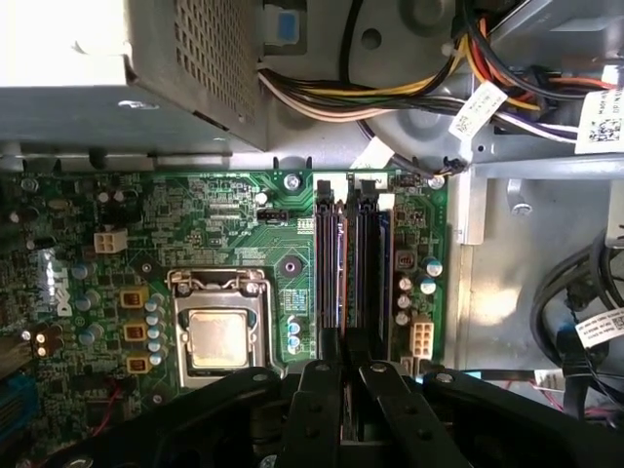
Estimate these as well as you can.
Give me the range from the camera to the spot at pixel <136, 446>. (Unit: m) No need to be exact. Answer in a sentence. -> The camera depth at the spot at pixel <136, 446> is 0.08 meters.
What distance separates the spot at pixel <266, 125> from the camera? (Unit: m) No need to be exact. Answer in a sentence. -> The camera's distance to the spot at pixel <266, 125> comes out to 0.20 meters.
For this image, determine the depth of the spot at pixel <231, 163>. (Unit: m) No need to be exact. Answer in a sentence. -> The estimated depth of the spot at pixel <231, 163> from the camera is 0.20 meters.
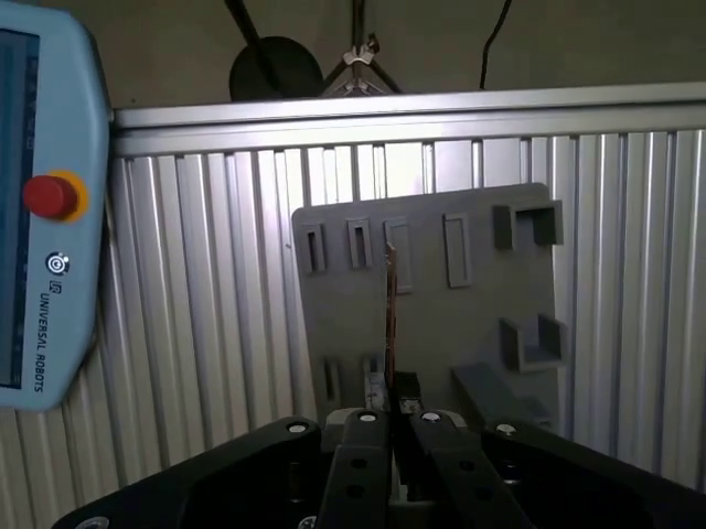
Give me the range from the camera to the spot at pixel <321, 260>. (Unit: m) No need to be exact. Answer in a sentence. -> The camera depth at the spot at pixel <321, 260> is 0.34 meters.
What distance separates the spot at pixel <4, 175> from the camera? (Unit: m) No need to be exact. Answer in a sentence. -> The camera's distance to the spot at pixel <4, 175> comes out to 0.31 meters.
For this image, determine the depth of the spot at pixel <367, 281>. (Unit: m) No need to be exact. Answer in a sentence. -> The estimated depth of the spot at pixel <367, 281> from the camera is 0.35 meters.
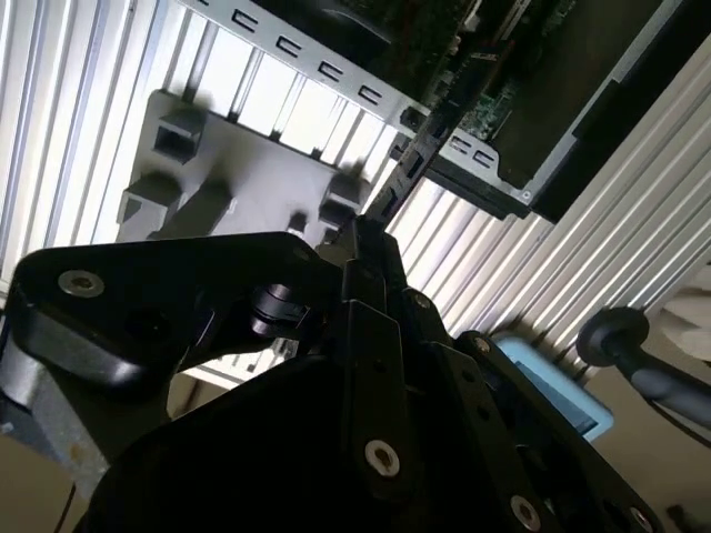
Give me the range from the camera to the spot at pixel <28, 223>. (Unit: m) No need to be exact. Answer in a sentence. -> The camera depth at the spot at pixel <28, 223> is 0.42 meters.
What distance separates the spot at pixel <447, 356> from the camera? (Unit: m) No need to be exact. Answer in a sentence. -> The camera's distance to the spot at pixel <447, 356> comes out to 0.09 meters.
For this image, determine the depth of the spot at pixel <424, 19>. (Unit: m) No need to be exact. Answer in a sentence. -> The estimated depth of the spot at pixel <424, 19> from the camera is 0.34 meters.
